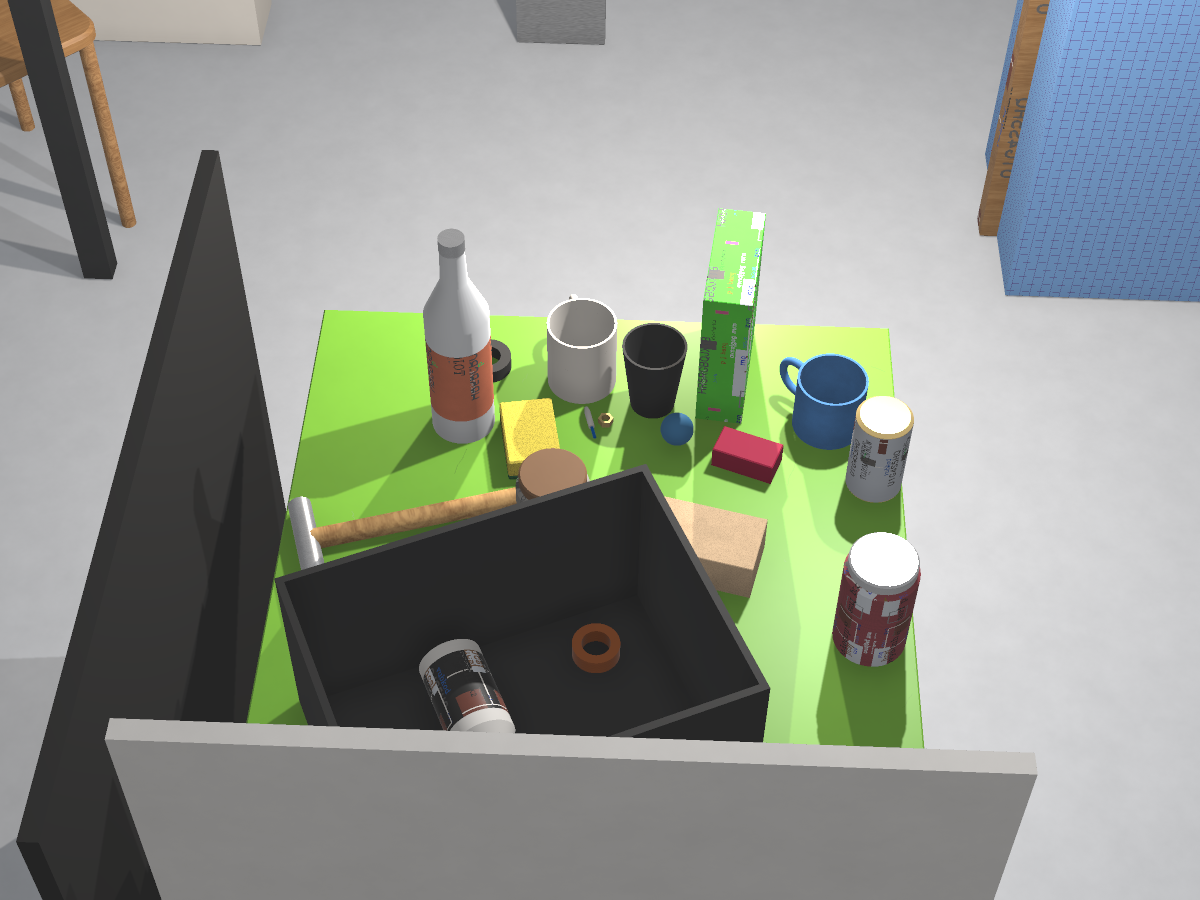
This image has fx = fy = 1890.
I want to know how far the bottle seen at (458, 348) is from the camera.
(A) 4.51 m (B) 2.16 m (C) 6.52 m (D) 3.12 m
(B)
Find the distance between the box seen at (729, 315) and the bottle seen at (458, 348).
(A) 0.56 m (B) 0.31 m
(B)
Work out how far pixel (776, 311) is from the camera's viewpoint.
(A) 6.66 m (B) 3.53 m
(B)
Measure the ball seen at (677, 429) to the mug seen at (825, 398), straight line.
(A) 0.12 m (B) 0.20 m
(B)
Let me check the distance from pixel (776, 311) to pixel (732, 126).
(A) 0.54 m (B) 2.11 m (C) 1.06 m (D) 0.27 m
(A)
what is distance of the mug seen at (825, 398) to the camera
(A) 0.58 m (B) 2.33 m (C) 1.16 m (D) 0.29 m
(B)
